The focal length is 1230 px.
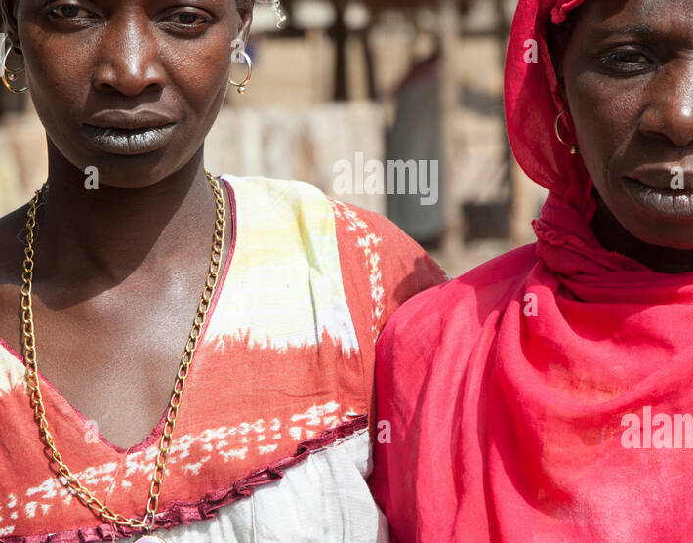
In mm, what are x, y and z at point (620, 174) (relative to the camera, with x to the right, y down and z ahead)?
(411, -146, 1839)

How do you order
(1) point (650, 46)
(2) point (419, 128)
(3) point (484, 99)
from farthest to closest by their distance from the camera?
(3) point (484, 99) → (2) point (419, 128) → (1) point (650, 46)

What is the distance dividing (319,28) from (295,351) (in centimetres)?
1214

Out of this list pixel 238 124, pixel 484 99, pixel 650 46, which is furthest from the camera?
pixel 484 99

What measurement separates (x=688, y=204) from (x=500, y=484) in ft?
1.69

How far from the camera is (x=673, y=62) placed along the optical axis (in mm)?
1783

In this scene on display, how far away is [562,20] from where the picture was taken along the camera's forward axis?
1.94 metres

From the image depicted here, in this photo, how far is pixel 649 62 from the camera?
1809mm

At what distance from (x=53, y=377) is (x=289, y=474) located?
1.35 ft

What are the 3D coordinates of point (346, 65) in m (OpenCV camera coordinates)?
(-0.01, -2.28, 13.65)

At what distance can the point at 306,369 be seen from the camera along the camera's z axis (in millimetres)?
2062

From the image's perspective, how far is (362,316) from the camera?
2.14m

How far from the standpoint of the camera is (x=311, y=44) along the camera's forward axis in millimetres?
18845

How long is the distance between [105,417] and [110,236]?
298 millimetres

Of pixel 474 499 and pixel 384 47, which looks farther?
pixel 384 47

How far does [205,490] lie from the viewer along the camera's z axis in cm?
198

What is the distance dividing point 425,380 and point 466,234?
11620 millimetres

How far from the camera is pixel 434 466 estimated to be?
1.96m

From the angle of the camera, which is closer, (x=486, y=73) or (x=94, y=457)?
(x=94, y=457)

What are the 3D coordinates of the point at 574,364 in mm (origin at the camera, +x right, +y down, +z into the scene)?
(355, 145, 1919)

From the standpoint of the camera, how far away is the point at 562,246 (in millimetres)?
2019

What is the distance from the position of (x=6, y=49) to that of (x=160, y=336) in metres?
0.55
